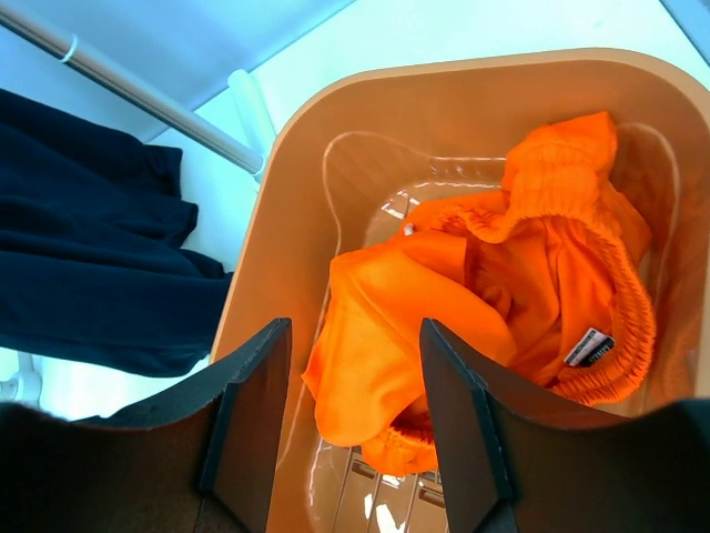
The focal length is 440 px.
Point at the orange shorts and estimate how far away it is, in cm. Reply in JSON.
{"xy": [499, 278], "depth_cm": 34.5}
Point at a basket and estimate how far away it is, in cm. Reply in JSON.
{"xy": [288, 200], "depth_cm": 33.9}
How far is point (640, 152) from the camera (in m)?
0.264
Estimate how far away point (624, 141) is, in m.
0.267
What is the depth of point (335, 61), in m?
0.554
